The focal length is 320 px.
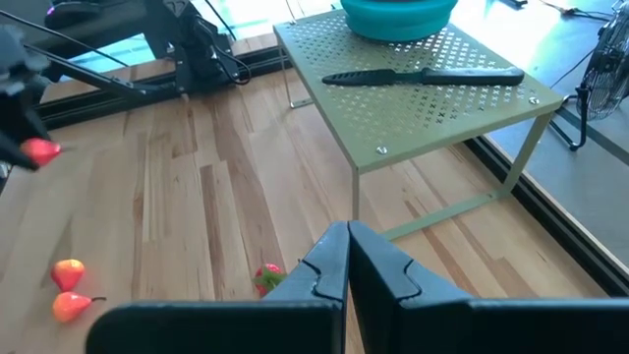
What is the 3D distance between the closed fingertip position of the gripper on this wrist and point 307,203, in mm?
340

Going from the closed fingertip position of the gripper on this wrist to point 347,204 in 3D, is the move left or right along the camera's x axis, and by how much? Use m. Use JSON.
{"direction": "right", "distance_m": 0.026}

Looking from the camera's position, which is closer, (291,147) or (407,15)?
(407,15)

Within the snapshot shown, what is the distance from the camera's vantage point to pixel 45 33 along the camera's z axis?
69.3cm

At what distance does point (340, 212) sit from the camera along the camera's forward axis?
0.432 meters

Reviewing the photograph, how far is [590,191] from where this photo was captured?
4.639ft

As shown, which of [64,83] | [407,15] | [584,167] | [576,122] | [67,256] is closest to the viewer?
[407,15]

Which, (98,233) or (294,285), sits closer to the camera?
(294,285)

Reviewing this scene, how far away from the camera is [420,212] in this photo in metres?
0.423

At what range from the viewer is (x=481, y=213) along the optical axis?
0.414 metres

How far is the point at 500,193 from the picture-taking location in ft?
1.414

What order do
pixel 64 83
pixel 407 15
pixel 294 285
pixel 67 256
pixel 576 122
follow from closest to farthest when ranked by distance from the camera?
pixel 294 285 → pixel 407 15 → pixel 67 256 → pixel 64 83 → pixel 576 122

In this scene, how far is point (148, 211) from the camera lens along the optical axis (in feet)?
1.505

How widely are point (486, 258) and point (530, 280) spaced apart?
49 mm

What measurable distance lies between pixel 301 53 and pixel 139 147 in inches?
13.44

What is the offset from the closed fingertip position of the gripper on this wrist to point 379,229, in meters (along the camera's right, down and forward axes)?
(0.066, 0.050, 0.302)

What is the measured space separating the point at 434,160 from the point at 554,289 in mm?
218

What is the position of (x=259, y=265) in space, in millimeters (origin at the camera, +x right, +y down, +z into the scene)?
(-75, 109, 390)

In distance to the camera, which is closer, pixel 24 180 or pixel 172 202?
pixel 172 202

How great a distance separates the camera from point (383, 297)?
2.56 inches

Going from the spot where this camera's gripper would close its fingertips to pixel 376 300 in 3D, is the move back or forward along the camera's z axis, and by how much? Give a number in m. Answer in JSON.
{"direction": "back", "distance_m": 0.039}

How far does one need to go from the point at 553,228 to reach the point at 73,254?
61.9 cm

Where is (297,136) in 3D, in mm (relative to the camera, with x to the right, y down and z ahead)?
(-40, -69, 541)

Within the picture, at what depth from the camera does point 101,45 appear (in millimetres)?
783

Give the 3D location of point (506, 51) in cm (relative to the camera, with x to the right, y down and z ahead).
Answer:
(128.8, -86.6, 218.1)

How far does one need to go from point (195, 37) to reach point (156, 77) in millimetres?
165

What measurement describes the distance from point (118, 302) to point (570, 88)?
93.41 inches
